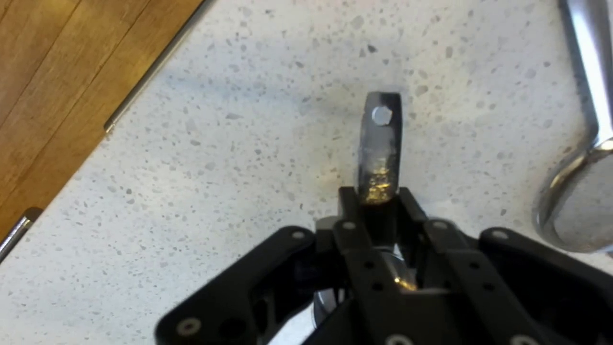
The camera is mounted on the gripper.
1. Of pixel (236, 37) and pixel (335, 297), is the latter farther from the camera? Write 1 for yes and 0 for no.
0
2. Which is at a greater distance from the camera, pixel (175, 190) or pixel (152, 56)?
pixel (152, 56)
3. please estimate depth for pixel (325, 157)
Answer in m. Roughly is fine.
Around 0.18 m.
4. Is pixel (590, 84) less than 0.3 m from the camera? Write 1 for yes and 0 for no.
1
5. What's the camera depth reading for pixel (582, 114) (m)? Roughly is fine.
Around 0.16 m.
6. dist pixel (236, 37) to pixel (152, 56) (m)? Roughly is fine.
Looks like 1.08 m.
